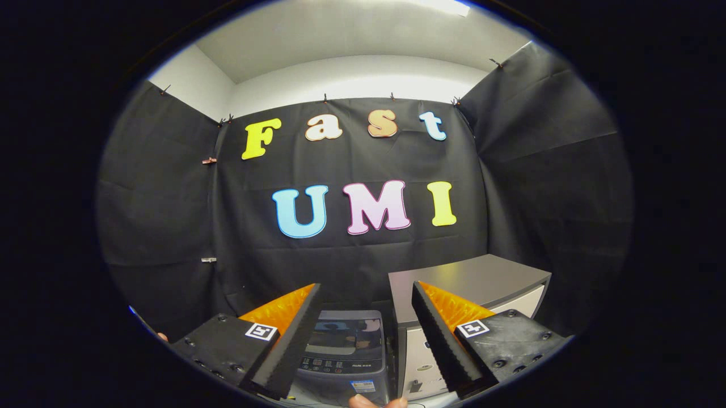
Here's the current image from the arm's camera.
Prompt: Does the point at (380, 165) or the grey-topped cabinet at (471, 280) sit farther from the camera?
(A) the grey-topped cabinet at (471, 280) (B) the point at (380, 165)
Response: B

Prompt: More than 300 centimeters between the camera and the point at (486, 249)?
(A) Yes (B) No
Response: B

Prompt: I'd like to know the distance between the point at (486, 249) and the point at (380, 165).
(A) 24.2 centimeters (B) 47.9 centimeters (C) 95.0 centimeters (D) 188.2 centimeters
Response: C

Prompt: Estimate depth: the point at (481, 256).
(A) 303.4 centimeters (B) 57.7 centimeters (C) 100.4 centimeters (D) 174.5 centimeters
Response: B

Prompt: Tell me the distance from the viewpoint to the point at (265, 88).
(A) 28.5 centimeters (B) 198.1 centimeters (C) 103.8 centimeters (D) 54.3 centimeters
Response: C

Prompt: What is the distance between the camera and the point at (291, 162)?
(A) 147.8 centimeters (B) 46.5 centimeters (C) 68.4 centimeters (D) 100.5 centimeters
Response: D

Prompt: How far are the grey-topped cabinet at (471, 280) and the point at (304, 81) from each other?
(A) 174.6 centimeters (B) 261.2 centimeters (C) 390.9 centimeters
Response: A

Prompt: So how far away from us is the point at (304, 81) in this picture?
(A) 107.0 centimeters (B) 509.4 centimeters (C) 233.5 centimeters
Response: A

